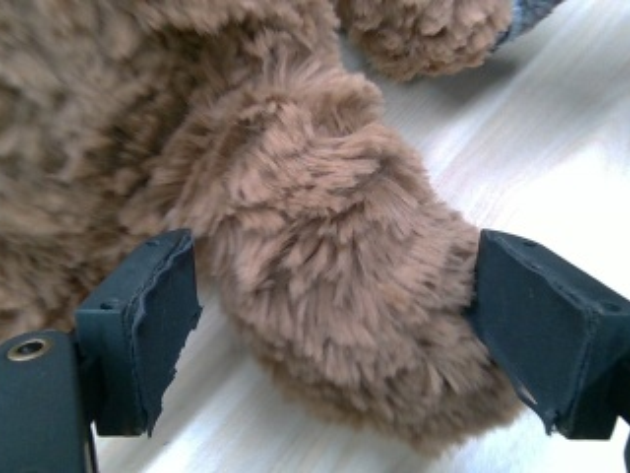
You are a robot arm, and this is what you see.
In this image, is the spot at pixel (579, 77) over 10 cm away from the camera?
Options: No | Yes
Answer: Yes
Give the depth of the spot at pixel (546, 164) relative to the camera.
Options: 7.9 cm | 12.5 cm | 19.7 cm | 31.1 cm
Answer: 19.7 cm
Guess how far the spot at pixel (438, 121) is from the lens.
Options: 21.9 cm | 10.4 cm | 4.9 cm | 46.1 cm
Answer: 21.9 cm
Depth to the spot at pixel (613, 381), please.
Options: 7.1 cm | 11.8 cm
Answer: 7.1 cm
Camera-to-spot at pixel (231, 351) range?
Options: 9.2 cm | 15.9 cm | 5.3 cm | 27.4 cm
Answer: 15.9 cm
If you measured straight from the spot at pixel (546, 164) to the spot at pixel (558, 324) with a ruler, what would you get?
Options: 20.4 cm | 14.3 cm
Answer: 14.3 cm
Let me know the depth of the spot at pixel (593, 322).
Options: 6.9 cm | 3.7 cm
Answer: 6.9 cm
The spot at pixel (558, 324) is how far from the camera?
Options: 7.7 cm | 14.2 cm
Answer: 7.7 cm
